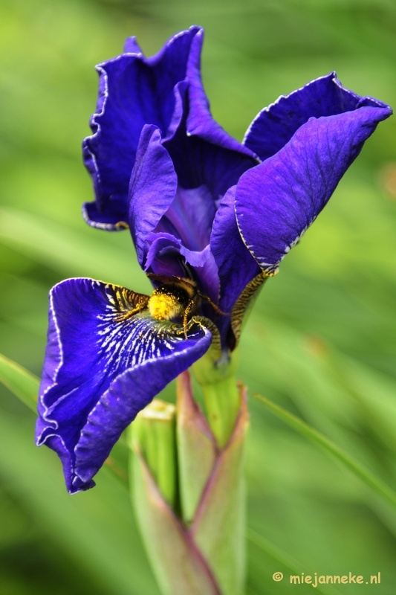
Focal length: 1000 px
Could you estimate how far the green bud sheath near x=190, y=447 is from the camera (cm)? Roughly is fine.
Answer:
Roughly 18 cm.
